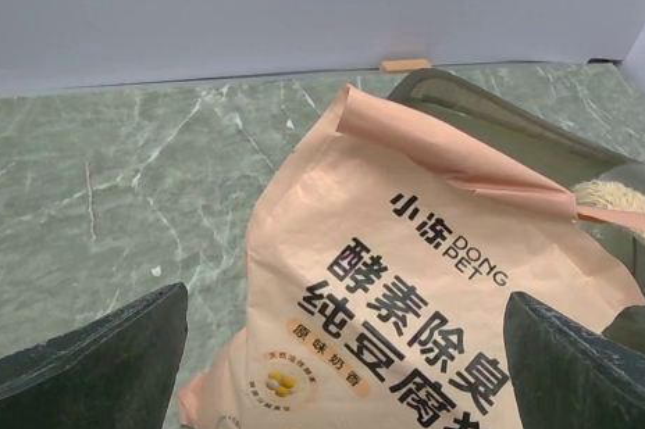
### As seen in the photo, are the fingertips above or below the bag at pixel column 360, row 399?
above

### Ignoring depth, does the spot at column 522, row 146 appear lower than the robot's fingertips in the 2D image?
no

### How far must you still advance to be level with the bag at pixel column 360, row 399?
32 mm

